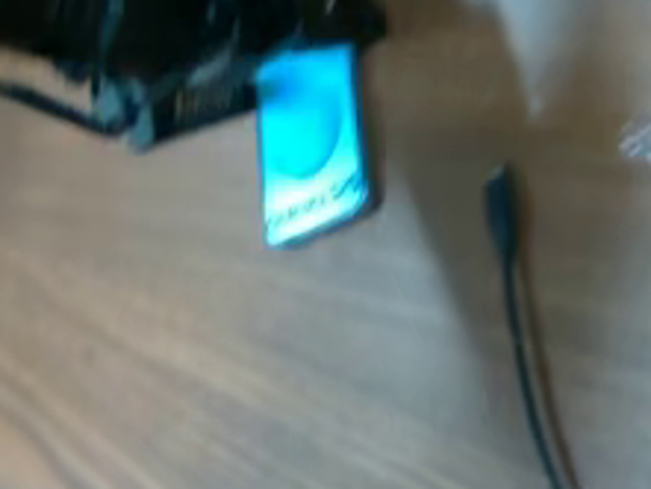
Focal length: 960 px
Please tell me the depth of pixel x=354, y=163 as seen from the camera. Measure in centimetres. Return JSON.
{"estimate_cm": 42.3}

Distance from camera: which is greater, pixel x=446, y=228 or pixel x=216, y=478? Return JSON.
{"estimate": "pixel x=216, y=478"}

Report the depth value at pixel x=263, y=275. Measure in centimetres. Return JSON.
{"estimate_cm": 47.4}

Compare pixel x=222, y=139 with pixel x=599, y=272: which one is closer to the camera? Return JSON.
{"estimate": "pixel x=599, y=272"}

